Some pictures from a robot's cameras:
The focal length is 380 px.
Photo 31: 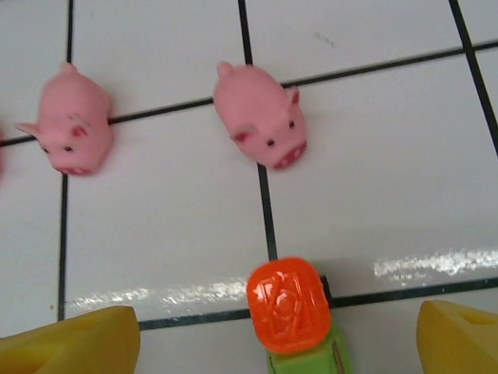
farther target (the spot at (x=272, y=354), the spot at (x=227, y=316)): the spot at (x=227, y=316)
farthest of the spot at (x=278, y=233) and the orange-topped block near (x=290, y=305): the spot at (x=278, y=233)
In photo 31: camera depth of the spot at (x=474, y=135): 0.152 m
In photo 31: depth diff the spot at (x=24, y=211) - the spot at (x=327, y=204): 0.033 m
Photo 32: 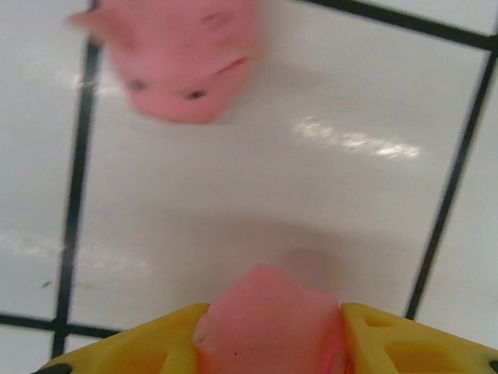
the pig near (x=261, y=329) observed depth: 0.078 m
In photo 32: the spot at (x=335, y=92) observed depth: 0.096 m
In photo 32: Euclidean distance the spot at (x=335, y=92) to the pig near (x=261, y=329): 0.060 m
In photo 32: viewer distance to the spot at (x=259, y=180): 0.100 m
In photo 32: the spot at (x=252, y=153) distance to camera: 0.099 m
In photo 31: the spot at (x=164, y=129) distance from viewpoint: 0.186 m
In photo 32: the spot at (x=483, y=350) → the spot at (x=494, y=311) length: 0.060 m
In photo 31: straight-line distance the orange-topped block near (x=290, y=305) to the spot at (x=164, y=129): 0.109 m
